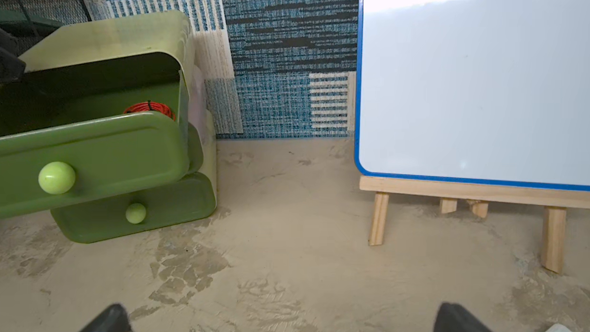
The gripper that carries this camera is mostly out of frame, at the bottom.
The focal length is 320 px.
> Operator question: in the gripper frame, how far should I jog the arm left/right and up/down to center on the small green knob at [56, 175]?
Left by 18.3 centimetres / down by 4.8 centimetres
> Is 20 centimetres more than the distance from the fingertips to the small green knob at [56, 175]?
No
